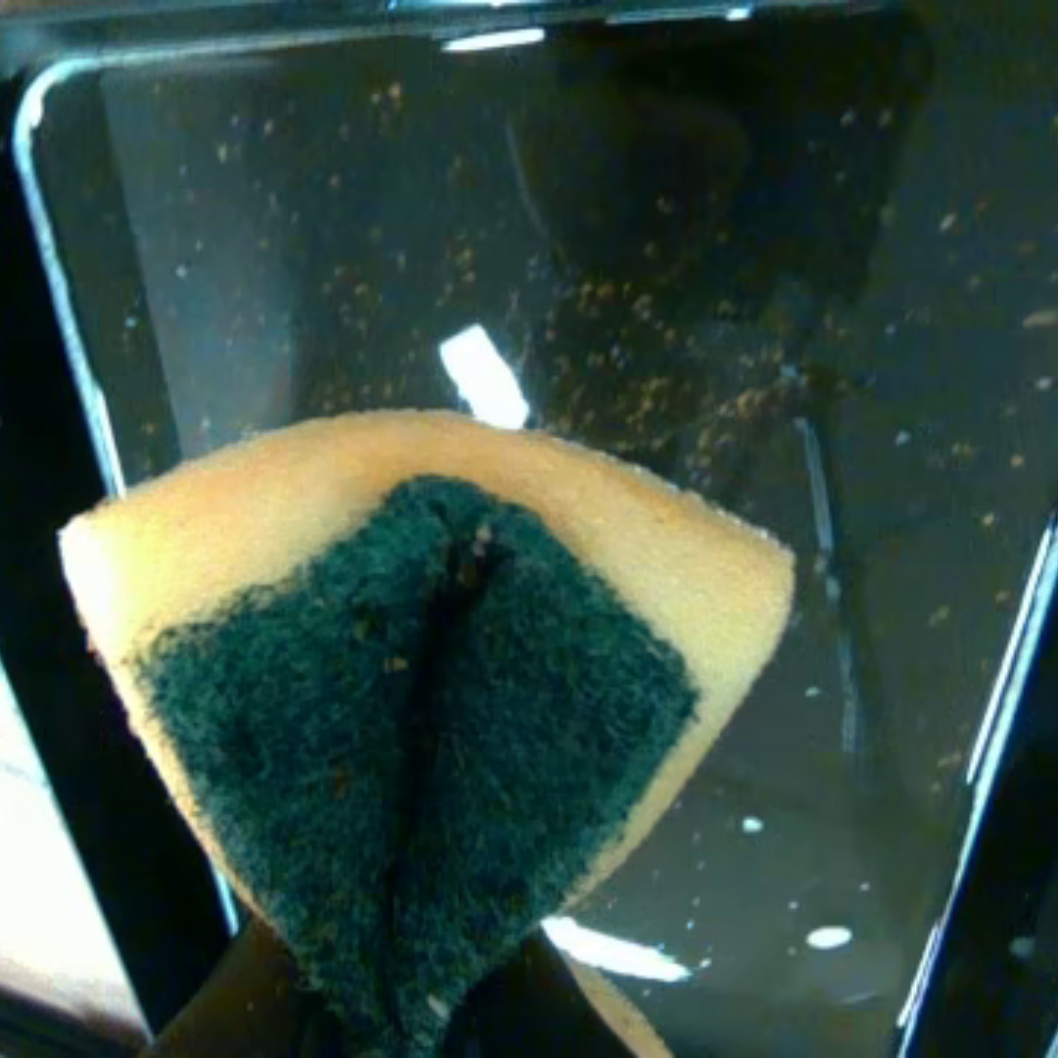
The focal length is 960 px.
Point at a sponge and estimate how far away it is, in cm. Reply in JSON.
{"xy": [430, 621], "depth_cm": 7.1}
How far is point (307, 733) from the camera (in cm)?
6.8
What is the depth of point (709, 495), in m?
0.17
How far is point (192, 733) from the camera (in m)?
0.07
